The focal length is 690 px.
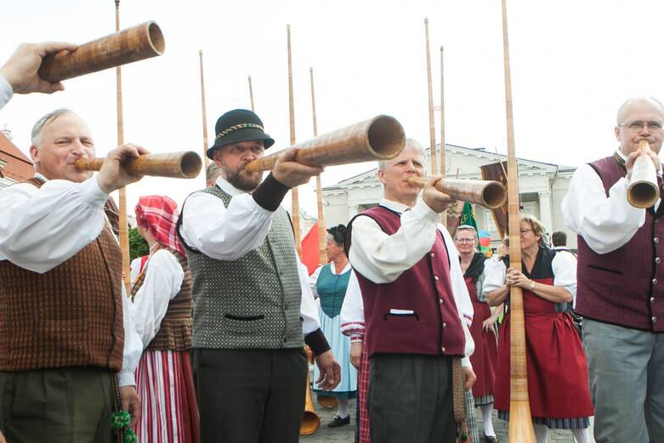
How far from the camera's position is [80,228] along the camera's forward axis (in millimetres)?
2152

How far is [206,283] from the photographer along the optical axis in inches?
123

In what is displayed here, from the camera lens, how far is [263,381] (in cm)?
305

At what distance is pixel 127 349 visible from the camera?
2736 mm

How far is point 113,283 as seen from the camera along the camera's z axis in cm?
256

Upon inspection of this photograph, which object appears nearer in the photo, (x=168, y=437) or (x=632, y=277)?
(x=632, y=277)

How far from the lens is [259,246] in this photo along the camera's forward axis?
3155 mm

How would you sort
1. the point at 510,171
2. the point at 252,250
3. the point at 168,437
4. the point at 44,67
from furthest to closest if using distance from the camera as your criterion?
the point at 510,171 → the point at 168,437 → the point at 252,250 → the point at 44,67

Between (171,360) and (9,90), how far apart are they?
2678 mm

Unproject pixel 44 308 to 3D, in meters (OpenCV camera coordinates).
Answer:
(-1.00, 0.30, 2.35)

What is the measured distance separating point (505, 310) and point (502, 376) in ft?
2.09

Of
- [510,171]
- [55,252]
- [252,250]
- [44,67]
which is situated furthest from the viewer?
[510,171]

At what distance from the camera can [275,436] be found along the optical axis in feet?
10.2

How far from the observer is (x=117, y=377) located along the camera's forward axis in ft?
8.80

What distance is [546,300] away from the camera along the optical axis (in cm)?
564

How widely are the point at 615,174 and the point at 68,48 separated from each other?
2.64 m

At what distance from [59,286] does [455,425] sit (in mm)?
2046

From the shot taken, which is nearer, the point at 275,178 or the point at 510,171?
the point at 275,178

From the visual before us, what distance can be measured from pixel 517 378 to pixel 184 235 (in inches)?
119

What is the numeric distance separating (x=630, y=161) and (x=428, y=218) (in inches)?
38.1

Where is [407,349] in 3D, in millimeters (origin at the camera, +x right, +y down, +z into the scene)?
(357, 608, 3261)

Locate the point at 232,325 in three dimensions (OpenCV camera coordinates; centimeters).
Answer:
(-45, 46, 305)

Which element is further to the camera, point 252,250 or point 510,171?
point 510,171
